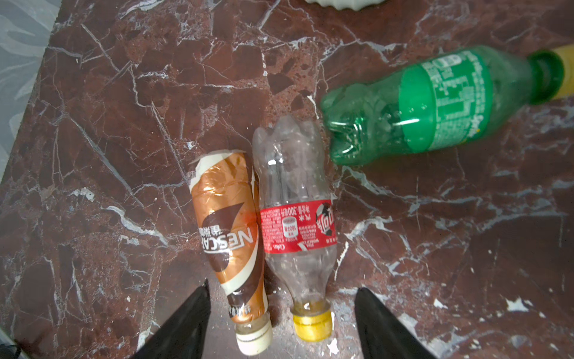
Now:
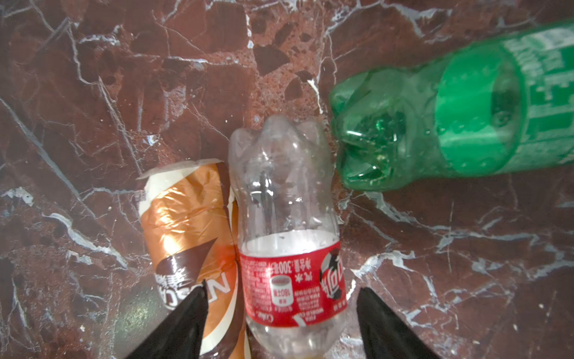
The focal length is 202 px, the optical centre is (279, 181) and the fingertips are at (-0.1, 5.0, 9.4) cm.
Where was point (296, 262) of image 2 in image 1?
[299, 208]
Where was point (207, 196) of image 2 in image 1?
[238, 173]
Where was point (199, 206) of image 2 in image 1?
[233, 179]
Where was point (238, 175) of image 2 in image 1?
[259, 156]
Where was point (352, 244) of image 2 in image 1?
[344, 213]
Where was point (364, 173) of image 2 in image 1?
[345, 150]
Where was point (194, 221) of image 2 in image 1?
[229, 188]
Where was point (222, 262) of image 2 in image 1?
[248, 221]
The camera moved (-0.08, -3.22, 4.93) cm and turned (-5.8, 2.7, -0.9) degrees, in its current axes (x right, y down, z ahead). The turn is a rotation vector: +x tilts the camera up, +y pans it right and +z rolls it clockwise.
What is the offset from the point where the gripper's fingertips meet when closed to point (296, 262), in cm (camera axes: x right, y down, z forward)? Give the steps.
In image 1: (299, 208)
Lens distortion: small
Corrected for the turn = (299, 208) rotated by (5.8, -2.7, 0.9) degrees = (289, 188)
Shift in y = 188 - 262 = -74 px
Pixels from centre = 188 - 181 = 7 px
Depth = (focal length * move down - pixels from centre * move ahead) / shift = (202 * (-3.22) - 7 * 4.93) / (-74) = (-650.44 - 34.51) / (-74) = -684.95 / (-74) = 9.3 cm
Right of the camera ~ 0.8 cm
Down from the camera ~ 3.5 cm
From the fingertips = (right, down, depth) - fingertips = (0.8, 3.5, 9.3) - (-0.1, 5.0, 9.4) = (0.9, -1.5, -0.1) cm
If I closed now, would that point be between the fingertips? maybe
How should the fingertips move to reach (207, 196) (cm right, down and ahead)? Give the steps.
In image 1: (238, 173)
Lens distortion: small, but non-square pixels can throw off triangulation
Depth by eye ~ 11.7 cm
Right of the camera = (x - centre x) * depth / focal length = (207 - 279) * 11.7 / 202 = -4.2 cm
Down from the camera = (y - centre y) * depth / focal length = (196 - 181) * 11.7 / 202 = 0.9 cm
From the fingertips = (right, down, depth) - fingertips = (-4.2, 0.9, 11.7) - (-0.1, 5.0, 9.4) = (-4.1, -4.1, 2.3) cm
If I closed now, would that point be between the fingertips? no
